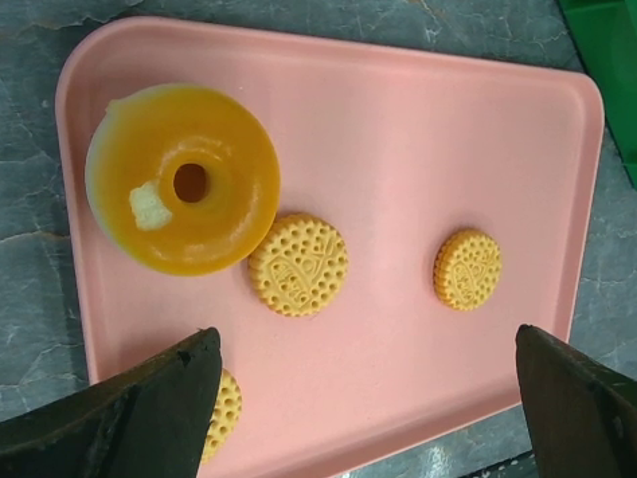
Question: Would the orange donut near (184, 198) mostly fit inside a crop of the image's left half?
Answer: yes

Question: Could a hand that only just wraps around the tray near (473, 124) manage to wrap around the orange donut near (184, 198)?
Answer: yes

